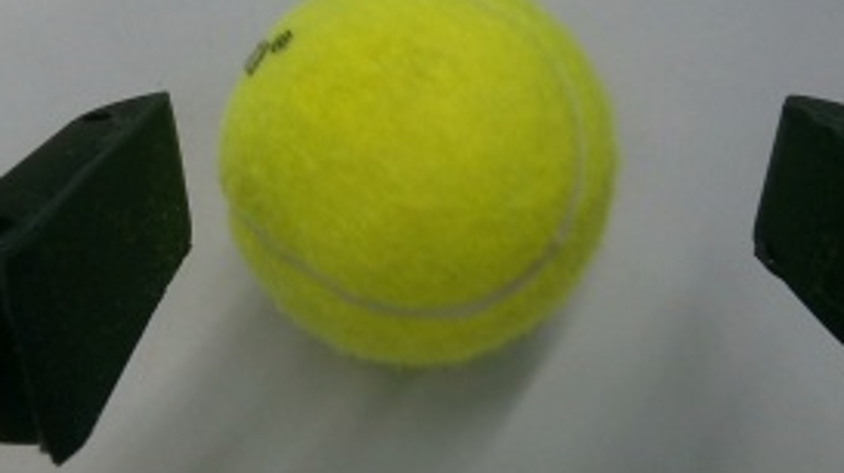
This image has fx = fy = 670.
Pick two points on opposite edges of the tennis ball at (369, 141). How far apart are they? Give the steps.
Physical span ≈ 5.6 cm
Edge pixels: (243, 78), (588, 251)
Apparent span = √((588 - 243)² + (251 - 78)²) = 386 px
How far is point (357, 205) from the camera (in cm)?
8.5
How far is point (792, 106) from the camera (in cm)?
8.9
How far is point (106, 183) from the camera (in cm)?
7.7
